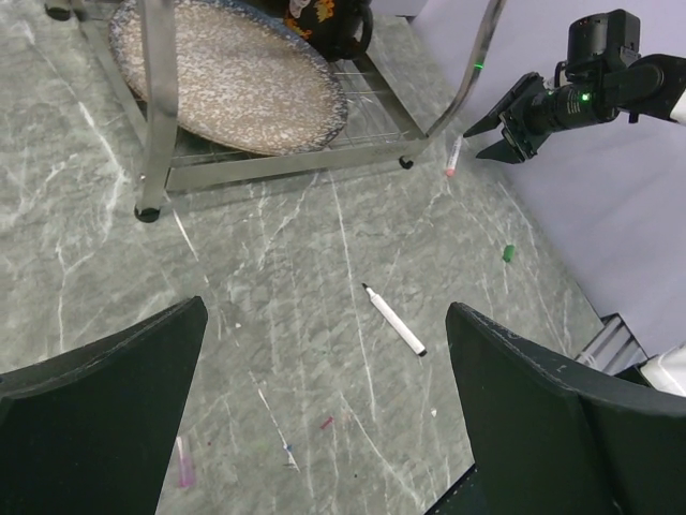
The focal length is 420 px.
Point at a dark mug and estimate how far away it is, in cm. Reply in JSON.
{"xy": [327, 21], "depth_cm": 55.0}
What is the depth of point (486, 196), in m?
0.712
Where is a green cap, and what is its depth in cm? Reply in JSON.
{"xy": [508, 253], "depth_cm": 67.0}
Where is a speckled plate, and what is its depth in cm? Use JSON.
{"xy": [225, 75], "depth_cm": 48.5}
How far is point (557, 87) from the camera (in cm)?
59.0
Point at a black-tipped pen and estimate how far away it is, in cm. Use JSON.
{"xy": [392, 320], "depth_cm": 49.9}
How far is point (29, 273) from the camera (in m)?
0.346
